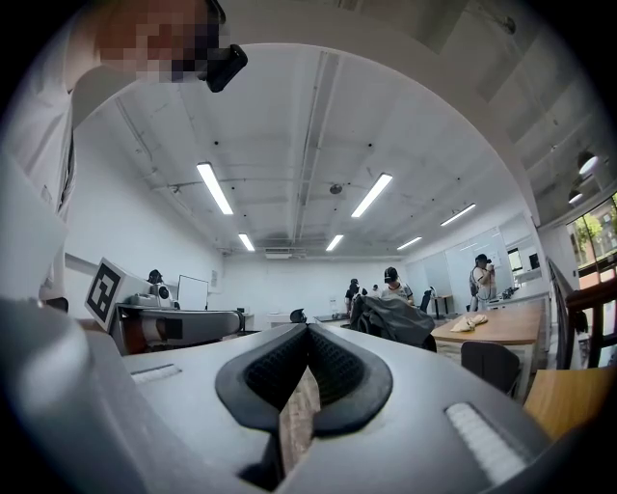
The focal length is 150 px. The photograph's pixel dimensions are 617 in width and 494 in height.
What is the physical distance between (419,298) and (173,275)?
28.758ft

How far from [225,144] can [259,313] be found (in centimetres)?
537.1

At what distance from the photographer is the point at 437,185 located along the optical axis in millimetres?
3164

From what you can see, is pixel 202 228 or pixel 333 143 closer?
pixel 333 143

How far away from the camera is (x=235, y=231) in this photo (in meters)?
4.634

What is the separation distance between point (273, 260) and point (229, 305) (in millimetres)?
2549

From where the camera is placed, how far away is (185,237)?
11.384 ft

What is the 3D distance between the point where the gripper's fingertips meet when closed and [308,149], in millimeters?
2815

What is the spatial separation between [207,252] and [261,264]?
2159mm

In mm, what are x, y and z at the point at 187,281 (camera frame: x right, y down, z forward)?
(-3113, 789, 3134)

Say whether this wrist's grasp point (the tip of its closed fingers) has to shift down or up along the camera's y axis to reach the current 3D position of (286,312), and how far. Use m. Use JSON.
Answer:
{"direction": "down", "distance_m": 2.328}

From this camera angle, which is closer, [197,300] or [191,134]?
[191,134]

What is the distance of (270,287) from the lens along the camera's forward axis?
565.3cm

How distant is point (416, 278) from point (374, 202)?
170.11 inches

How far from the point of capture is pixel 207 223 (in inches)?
154.45

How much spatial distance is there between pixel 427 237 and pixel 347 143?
18.064 feet

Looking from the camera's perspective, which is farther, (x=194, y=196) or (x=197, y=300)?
(x=197, y=300)

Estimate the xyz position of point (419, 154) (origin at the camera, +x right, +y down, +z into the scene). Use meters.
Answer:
(2.420, -2.068, 2.350)

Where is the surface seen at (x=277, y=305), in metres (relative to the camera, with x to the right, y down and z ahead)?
(-1.180, 2.129, 5.448)

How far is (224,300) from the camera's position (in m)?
5.237

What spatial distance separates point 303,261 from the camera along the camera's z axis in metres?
6.130

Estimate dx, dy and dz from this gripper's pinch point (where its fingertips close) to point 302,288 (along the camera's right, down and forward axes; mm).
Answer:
(-202, 1485, 5664)

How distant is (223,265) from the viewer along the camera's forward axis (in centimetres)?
570.2

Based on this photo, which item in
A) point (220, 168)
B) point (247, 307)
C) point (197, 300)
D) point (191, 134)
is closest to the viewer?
point (191, 134)

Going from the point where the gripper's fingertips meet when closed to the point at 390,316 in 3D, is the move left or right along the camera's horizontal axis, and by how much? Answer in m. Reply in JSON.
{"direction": "right", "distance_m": 0.348}

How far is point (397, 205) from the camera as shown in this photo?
4140 millimetres

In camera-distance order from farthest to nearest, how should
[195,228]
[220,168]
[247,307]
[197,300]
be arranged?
[247,307]
[195,228]
[197,300]
[220,168]
